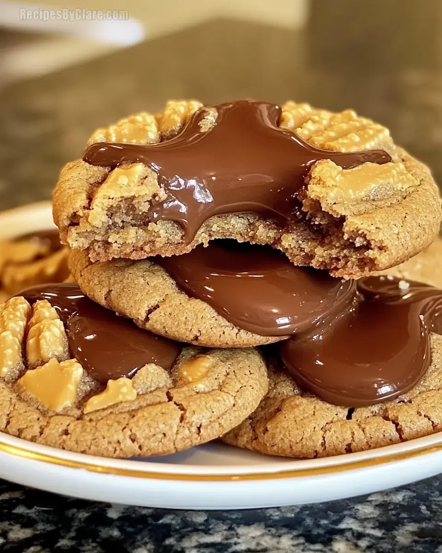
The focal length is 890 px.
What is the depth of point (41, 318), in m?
0.186
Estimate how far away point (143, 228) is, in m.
0.179
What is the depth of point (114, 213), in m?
0.177
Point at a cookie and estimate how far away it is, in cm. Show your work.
Location: (215, 293)
Opposite edges: (76, 280), (352, 300)
Span in the image = sqrt((352 - 76)^2 + (300 - 280)^2) = 277 px
Actual span: about 5.6 cm
Depth = focal length * actual span / span in the image = 890 * 5.6 / 277 = 18.0 cm
